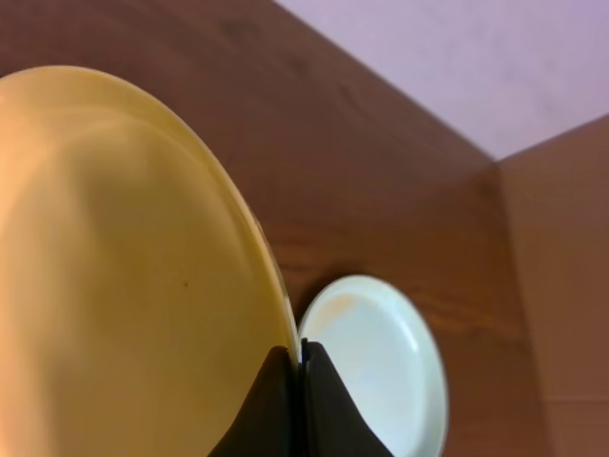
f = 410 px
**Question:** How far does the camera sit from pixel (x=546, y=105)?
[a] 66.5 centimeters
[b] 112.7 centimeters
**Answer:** [a] 66.5 centimeters

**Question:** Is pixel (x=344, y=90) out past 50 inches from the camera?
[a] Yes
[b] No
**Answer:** [b] No

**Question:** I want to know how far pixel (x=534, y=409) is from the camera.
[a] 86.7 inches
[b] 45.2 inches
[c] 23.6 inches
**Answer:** [c] 23.6 inches

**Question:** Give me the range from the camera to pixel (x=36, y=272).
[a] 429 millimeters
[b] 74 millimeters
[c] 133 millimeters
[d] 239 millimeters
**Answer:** [c] 133 millimeters

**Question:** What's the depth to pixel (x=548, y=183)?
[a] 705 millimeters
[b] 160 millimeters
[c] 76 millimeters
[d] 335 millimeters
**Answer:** [a] 705 millimeters

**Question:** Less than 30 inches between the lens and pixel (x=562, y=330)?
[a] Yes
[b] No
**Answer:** [a] Yes

